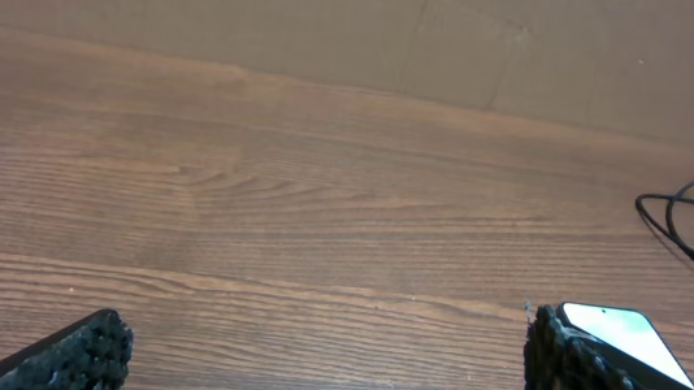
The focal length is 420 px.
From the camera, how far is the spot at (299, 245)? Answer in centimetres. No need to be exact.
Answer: Depth: 34 centimetres.
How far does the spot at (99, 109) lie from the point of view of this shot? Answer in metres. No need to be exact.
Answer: Somewhere near 0.43 metres.
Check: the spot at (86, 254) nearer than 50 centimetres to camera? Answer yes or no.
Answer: Yes
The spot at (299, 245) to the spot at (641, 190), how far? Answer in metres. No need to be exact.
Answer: ~0.46 metres
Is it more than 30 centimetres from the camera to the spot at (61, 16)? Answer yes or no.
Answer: Yes
